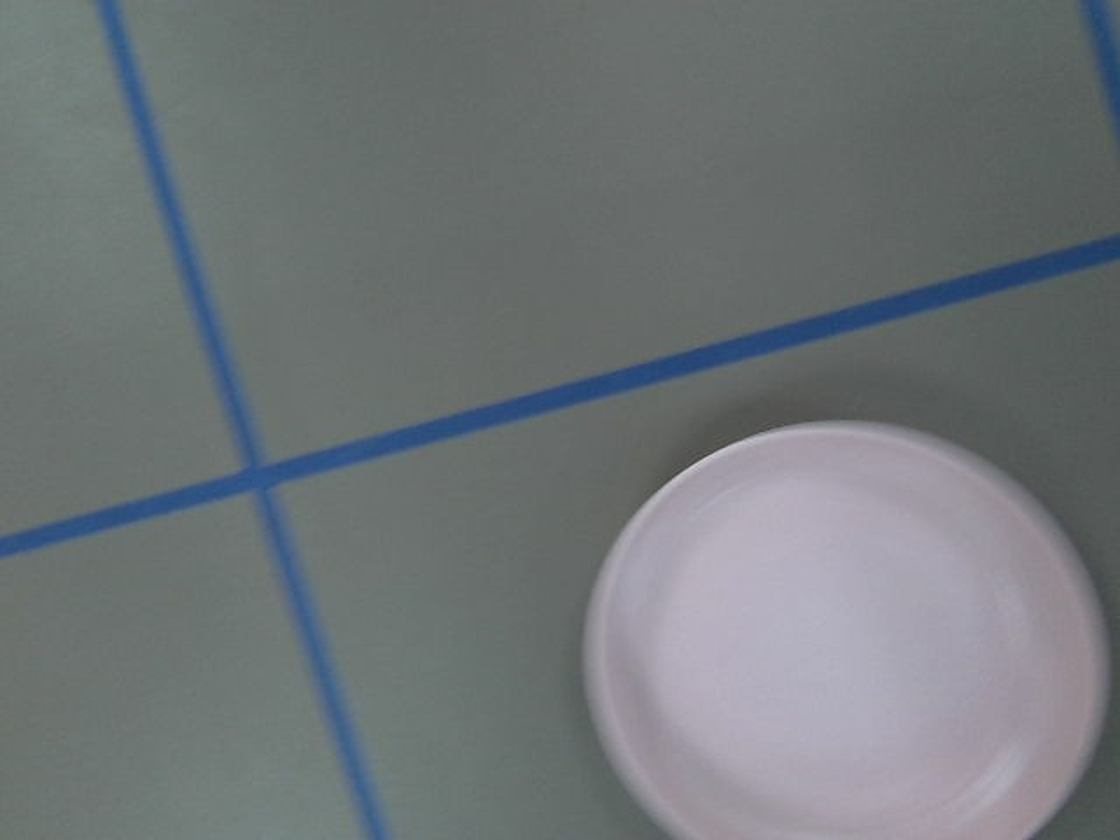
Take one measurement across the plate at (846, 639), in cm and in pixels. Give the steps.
Real span ≈ 21.4 cm
Edge pixels: (587, 630), (1103, 630)
Apparent span = 1103 − 587 = 516 px
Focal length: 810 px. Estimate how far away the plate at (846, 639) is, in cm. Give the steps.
Depth = focal length × real span / apparent span = 810 × 21.4 / 516 = 33.6 cm
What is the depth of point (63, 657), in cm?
39.2
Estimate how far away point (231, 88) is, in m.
0.36
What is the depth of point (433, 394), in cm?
36.4
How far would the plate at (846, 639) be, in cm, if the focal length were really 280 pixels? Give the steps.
Depth = focal length × real span / apparent span = 280 × 21.4 / 516 = 11.6 cm
